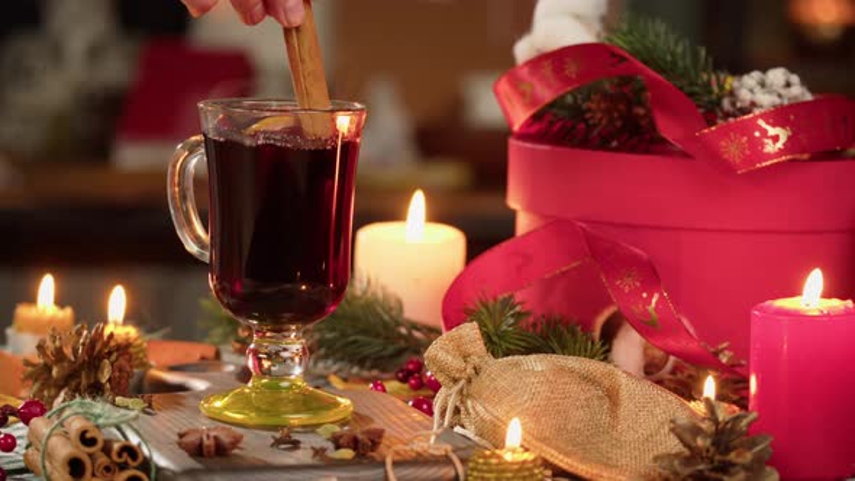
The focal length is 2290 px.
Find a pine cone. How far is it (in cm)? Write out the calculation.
Position in the image: (80, 365)
Edge pixels: (23, 375), (132, 358)
Size in the image = sqrt((132 - 23)^2 + (375 - 358)^2) = 110 px
Real size ≈ 4.7 cm
Depth = focal length * real size / size in the image = 2290 * 4.7 / 110 = 97.8 cm
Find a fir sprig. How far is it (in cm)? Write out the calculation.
Position in the image: (347, 331)
Edge pixels: (199, 322), (436, 333)
Size in the image = sqrt((436 - 199)^2 + (333 - 322)^2) = 237 px
Real size ≈ 11.5 cm
Depth = focal length * real size / size in the image = 2290 * 11.5 / 237 = 111.1 cm
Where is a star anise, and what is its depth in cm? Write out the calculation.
Position in the image: (209, 441)
Edge pixels: (178, 442), (242, 439)
Size in the image = sqrt((242 - 178)^2 + (442 - 439)^2) = 64 px
Real size ≈ 2.5 cm
Depth = focal length * real size / size in the image = 2290 * 2.5 / 64 = 89.5 cm
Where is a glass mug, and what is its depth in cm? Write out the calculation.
Position in the image: (273, 241)
Edge pixels: (267, 102), (278, 423)
Size in the image = sqrt((278 - 267)^2 + (423 - 102)^2) = 321 px
Real size ≈ 13.3 cm
Depth = focal length * real size / size in the image = 2290 * 13.3 / 321 = 94.9 cm
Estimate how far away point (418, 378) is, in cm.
104.2
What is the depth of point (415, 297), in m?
1.119
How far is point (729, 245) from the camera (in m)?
1.038
